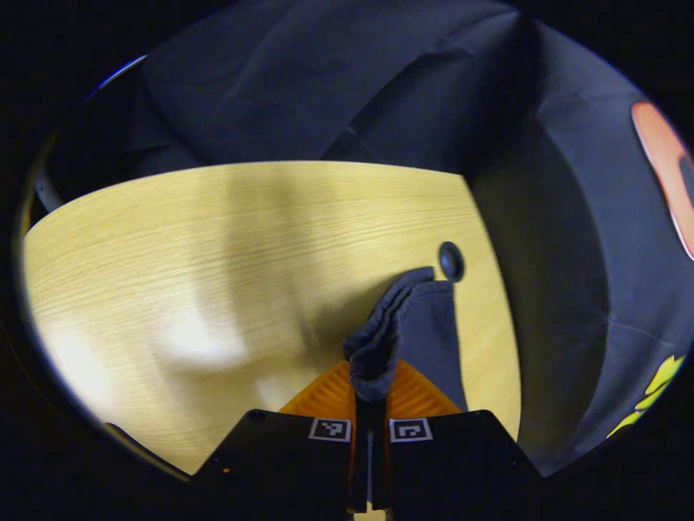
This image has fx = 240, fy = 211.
Seen from the camera, of the pale wooden table at pixel (204, 253) and the dark blue-black denim jeans at pixel (414, 325) the further one is the dark blue-black denim jeans.
Measured from the camera, point (326, 238) is 19.2 cm away.
The dark blue-black denim jeans at pixel (414, 325) and the pale wooden table at pixel (204, 253) sit about 18.5 cm from each other.
Point (426, 319) and point (497, 357) differ in depth, and the closer of them is point (426, 319).
The distance from the camera to point (278, 212) comes out to 17.6 cm.
distance from point (426, 319) to point (278, 212) is roughly 17.2 cm
The picture puts point (336, 321) at a depth of 17.3 cm.
